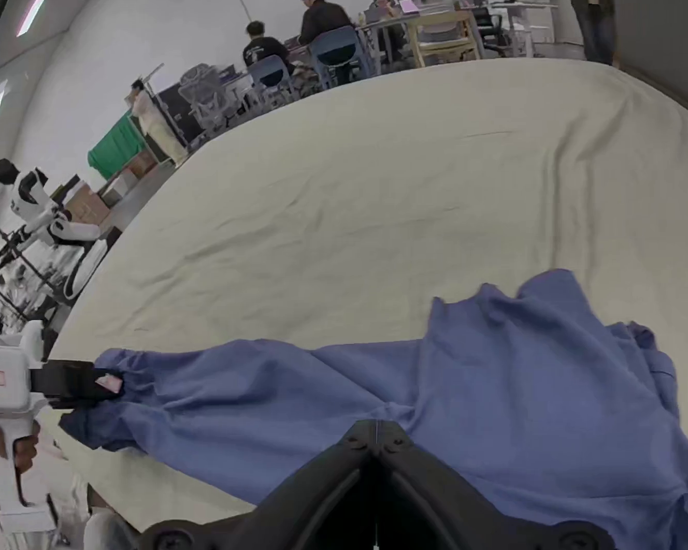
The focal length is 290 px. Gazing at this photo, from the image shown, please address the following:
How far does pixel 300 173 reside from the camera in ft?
1.876

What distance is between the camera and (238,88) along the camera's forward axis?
3.537m

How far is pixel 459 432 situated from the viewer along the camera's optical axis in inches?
6.76

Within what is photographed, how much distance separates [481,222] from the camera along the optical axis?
306 millimetres

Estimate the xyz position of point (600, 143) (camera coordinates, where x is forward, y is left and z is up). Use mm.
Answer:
(331, -410, 233)

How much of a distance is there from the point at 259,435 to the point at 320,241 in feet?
0.818

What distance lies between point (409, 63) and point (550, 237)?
4378mm

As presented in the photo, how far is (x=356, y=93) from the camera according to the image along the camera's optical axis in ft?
3.080

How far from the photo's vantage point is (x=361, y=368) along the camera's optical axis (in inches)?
9.16

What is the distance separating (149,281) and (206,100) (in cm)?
362.3

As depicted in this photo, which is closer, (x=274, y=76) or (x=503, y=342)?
(x=503, y=342)

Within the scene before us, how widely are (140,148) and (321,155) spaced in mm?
8496

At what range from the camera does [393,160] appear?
47.2 cm

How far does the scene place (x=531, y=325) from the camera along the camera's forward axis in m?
0.201

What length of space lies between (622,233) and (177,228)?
856mm

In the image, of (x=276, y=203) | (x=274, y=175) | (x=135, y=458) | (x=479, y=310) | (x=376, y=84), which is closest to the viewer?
(x=479, y=310)

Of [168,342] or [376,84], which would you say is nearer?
[168,342]

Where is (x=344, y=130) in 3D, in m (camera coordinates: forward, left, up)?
(0.669, 0.006, 0.351)

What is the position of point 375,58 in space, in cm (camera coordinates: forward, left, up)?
(264.0, -27.2, 234.8)

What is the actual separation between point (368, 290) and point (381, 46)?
4.082 meters

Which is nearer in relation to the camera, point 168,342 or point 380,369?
point 380,369

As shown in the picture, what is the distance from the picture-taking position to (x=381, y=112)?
0.684 metres

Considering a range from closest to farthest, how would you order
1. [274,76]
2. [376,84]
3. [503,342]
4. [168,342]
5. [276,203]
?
1. [503,342]
2. [168,342]
3. [276,203]
4. [376,84]
5. [274,76]
